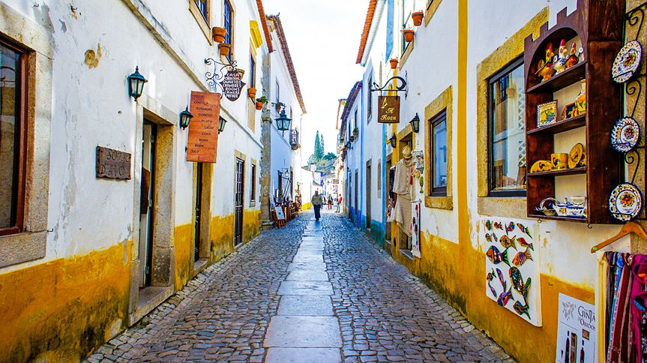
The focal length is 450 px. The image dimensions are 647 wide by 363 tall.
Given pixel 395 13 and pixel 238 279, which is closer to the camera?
pixel 238 279

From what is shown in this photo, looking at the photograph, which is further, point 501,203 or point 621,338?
point 501,203

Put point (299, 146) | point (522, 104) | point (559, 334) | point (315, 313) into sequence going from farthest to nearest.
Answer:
1. point (299, 146)
2. point (315, 313)
3. point (522, 104)
4. point (559, 334)

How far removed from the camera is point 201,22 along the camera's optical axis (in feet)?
24.6

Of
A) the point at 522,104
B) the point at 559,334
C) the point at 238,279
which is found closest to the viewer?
the point at 559,334

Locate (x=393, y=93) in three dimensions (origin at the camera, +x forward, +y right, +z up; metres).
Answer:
(9.95, 1.55, 1.96)

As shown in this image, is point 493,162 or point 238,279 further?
point 238,279

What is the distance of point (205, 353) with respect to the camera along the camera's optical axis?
4.09m

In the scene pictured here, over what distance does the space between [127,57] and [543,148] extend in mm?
4031

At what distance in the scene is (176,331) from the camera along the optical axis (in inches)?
188

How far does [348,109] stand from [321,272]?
15038mm

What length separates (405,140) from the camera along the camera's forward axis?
30.4ft

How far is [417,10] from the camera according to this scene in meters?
8.07

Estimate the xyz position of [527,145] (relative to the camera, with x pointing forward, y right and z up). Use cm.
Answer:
(348, 159, 28)

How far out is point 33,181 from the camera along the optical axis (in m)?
3.07

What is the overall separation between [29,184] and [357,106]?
1607cm

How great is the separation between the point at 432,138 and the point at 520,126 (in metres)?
3.07

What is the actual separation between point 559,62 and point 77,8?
371 centimetres

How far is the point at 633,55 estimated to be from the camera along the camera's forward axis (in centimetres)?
246

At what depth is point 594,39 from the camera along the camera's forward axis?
104 inches

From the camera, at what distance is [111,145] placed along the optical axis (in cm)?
429

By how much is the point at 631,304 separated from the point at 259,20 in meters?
13.7

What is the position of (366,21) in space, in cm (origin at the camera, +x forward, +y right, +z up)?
(1292, 126, 463)
